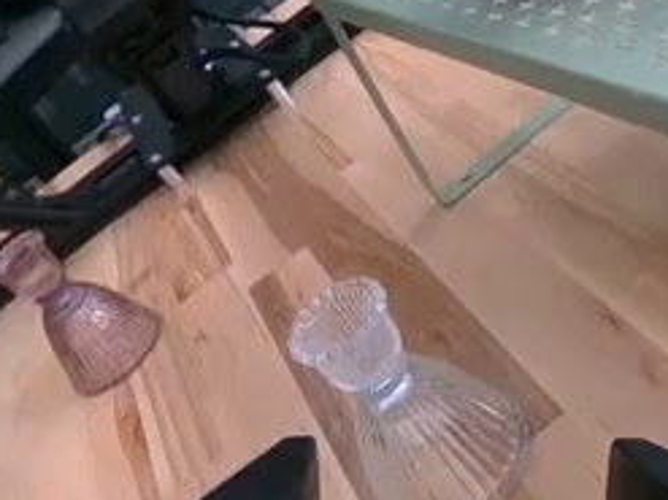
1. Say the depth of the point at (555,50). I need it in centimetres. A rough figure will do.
The point at (555,50) sits about 26 cm away.
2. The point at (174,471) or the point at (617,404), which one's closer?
I'd say the point at (617,404).
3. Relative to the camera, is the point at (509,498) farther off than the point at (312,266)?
no
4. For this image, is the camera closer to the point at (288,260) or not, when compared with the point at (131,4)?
yes
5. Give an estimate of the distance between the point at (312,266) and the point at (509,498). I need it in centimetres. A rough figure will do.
Close to 23 cm.
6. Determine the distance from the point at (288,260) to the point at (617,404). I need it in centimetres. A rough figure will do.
My estimate is 26 cm.
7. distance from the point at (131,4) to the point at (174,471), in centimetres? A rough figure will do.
~35 cm
